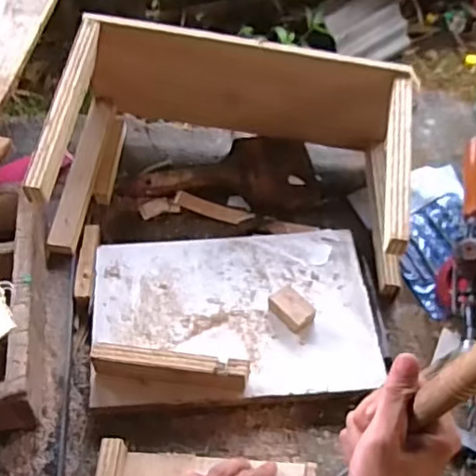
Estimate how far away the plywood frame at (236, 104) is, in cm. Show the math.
Opposite edges: (37, 141), (408, 191)
Real size ≈ 39.7 cm
Size in pixels = √((408 − 37)² + (191 − 141)²) = 374 px
Focal length ≈ 590 px
Depth = focal length × real size ÷ size in pixels = 590 × 39.7 ÷ 374 = 62.6 cm
